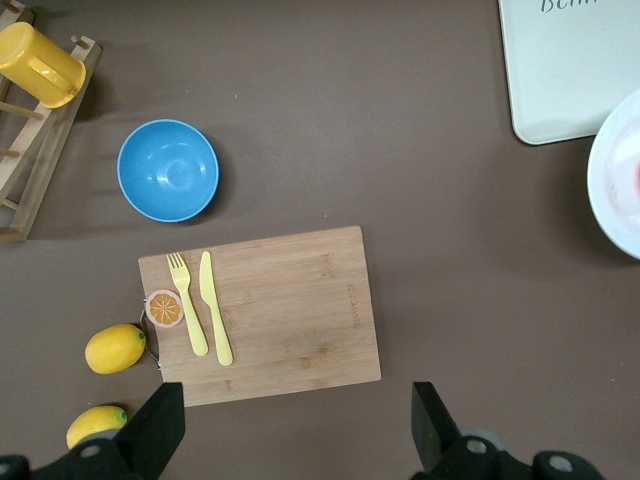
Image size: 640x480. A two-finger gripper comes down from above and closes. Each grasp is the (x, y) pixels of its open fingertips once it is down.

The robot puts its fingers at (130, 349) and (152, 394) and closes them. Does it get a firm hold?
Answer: No

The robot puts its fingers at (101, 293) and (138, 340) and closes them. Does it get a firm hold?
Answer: No

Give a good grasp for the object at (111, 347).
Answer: [[101, 322], [138, 368]]

